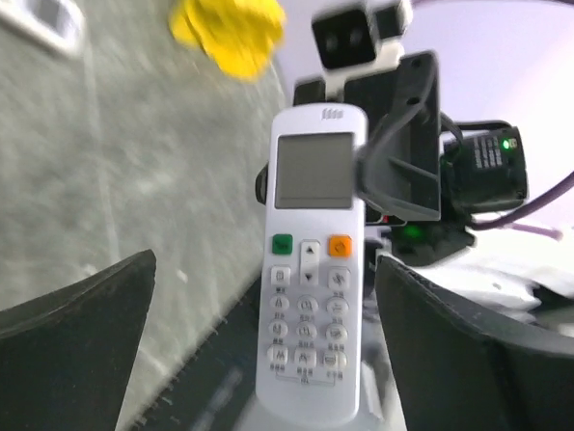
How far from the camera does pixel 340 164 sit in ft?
0.571

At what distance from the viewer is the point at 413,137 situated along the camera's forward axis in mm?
223

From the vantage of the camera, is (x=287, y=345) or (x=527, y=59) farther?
(x=527, y=59)

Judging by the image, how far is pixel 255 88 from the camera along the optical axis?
23.74 inches

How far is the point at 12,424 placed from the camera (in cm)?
6.8

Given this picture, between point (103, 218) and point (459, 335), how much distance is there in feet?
1.056

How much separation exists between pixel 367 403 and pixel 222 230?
1.823ft

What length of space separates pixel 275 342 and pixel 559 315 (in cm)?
42.6

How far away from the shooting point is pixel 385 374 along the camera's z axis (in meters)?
0.854

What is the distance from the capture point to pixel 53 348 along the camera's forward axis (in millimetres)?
79

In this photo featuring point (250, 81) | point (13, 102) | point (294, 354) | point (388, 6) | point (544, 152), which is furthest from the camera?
point (544, 152)

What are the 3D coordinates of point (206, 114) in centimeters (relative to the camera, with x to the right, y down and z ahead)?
(-10.3, -13.0, 48.4)

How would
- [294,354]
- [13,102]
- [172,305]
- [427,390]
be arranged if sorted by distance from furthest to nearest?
1. [172,305]
2. [13,102]
3. [294,354]
4. [427,390]

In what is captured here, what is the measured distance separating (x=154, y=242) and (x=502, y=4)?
0.616 metres

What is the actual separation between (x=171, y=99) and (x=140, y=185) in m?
0.118

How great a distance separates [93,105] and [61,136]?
0.156 ft

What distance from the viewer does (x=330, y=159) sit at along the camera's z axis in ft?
0.576

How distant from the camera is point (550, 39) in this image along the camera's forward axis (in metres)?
0.577

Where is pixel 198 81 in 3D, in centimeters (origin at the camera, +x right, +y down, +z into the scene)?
(-11.3, -17.1, 47.8)

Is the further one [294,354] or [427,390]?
[294,354]

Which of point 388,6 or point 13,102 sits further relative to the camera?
point 13,102

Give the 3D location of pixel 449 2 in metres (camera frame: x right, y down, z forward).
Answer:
(0.259, -0.341, 0.605)

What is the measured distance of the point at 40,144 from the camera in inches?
11.45
